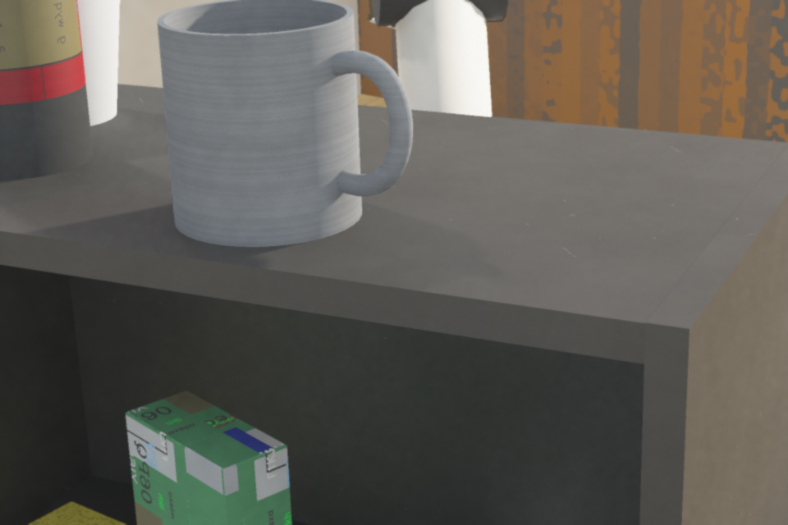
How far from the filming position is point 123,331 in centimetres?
102.7

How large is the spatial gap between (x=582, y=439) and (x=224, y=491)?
260 millimetres

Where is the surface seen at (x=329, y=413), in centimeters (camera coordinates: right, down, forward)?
(-4.2, 9.9, 97.3)

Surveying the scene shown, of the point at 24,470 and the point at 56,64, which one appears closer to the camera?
the point at 56,64

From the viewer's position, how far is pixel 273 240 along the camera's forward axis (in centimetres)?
65.8

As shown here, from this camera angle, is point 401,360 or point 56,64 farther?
point 401,360

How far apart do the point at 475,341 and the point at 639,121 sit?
163.46 inches

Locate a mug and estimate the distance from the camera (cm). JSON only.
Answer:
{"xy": [271, 120], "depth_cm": 64.0}

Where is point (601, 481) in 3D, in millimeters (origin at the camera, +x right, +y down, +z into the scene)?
(125, 133, 901)

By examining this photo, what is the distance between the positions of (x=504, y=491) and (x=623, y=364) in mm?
125

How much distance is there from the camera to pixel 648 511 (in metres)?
0.589

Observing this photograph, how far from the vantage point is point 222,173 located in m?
0.650

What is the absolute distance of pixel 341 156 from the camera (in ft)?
2.180

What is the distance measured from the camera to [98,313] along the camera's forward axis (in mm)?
1032

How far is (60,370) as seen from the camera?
1036mm

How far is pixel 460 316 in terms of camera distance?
1.962 ft

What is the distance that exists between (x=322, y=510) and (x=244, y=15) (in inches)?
16.19

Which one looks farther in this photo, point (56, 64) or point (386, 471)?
point (386, 471)
